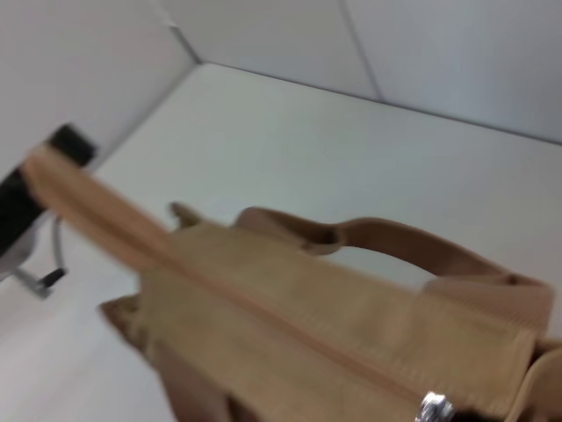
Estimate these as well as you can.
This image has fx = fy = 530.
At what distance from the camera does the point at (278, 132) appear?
Along the camera's viewing axis, the point at (278, 132) is 687 mm out.
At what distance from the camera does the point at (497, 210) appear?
Along the camera's viewing axis, the point at (497, 210) is 485 mm out.
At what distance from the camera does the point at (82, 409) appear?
Along the camera's viewing axis, the point at (82, 409) is 578 mm out.
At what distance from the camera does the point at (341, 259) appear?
Along the camera's viewing axis, the point at (341, 259) is 526 mm out.
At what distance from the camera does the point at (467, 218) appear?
Along the camera's viewing axis, the point at (467, 218) is 493 mm out.
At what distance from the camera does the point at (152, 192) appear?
Along the camera's viewing axis, the point at (152, 192) is 737 mm out.
